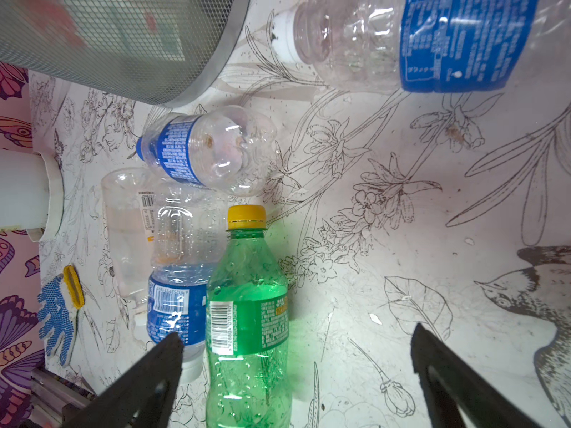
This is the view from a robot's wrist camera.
Which of the point at column 494, row 120 and the point at column 145, row 213 is the camera farther from?
the point at column 145, row 213
Camera distance of the point at column 122, row 218? Measure in millimetres. Roughly is fine.
253 mm
What's the distance to the point at column 125, row 348 from the camera position? Measure in millimetres. Roughly is fine.
355 mm
Given 220 mm, is the point at column 287, row 23 nearer the camera than that?
yes
From the point at column 122, row 218, how far is the point at column 287, row 23? Measure in millimetres. Roughly is fine.
227 mm
What is the direct line distance between the point at column 504, row 175 and the point at column 494, row 120? Measure in millimetres. Roughly is fine.
29 mm
